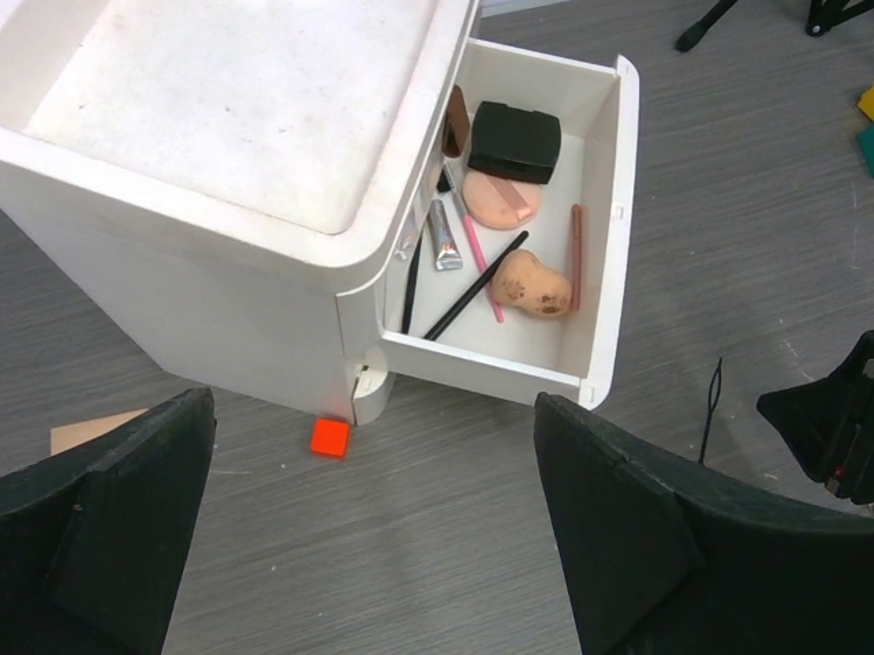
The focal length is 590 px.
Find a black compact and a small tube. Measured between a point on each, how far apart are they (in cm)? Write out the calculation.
Black compact: at (516, 135), depth ≈ 43.4 cm
Small tube: at (448, 259), depth ≈ 41.7 cm
Offset across the image ≈ 10.8 cm
Depth offset = 43.4 - 41.7 = 1.7 cm
Total distance = sqrt(offset across the image^2 + depth offset^2) = sqrt(10.8^2 + 1.7^2) = 10.9 cm
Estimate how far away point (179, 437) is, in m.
0.12
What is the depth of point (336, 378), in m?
0.36
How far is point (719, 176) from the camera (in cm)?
55.8
